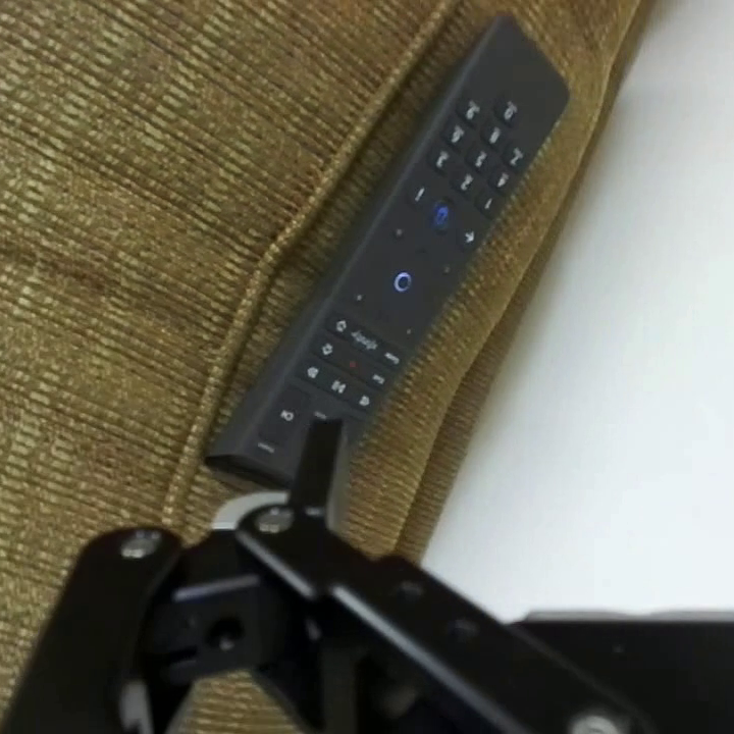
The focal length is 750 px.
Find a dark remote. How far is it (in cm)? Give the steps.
Position in the image: (419, 230)
Endpoints: (258, 483), (537, 49)
Size in the image = √((537 − 258)² + (483 − 49)²) = 516 px
Real size ≈ 18.2 cm
Distance from the camera = focal length × real size ÷ size in the image = 750 × 18.2 ÷ 516 = 26.5 cm
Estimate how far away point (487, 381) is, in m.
0.41
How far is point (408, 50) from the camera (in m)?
0.26
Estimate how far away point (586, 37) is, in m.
0.31
